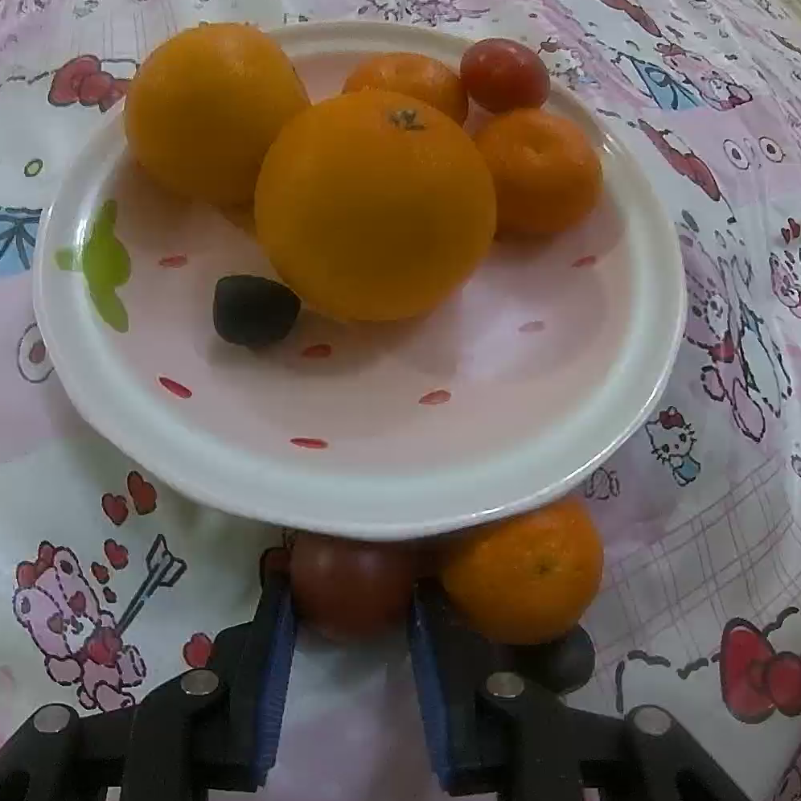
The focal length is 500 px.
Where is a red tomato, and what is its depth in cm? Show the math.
Position in the image: (351, 593)
Edges: (290, 582), (411, 593)
Apparent size = √((411 − 290)² + (593 − 582)²) = 121 px
Physical size ≈ 2.8 cm
Distance from the camera = focal length × physical size ÷ apparent size = 500 × 2.8 ÷ 121 = 11.6 cm
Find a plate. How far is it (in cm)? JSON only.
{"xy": [629, 424], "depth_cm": 10.7}
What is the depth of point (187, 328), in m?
0.13
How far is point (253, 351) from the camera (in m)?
0.14
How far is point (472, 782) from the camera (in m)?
0.06
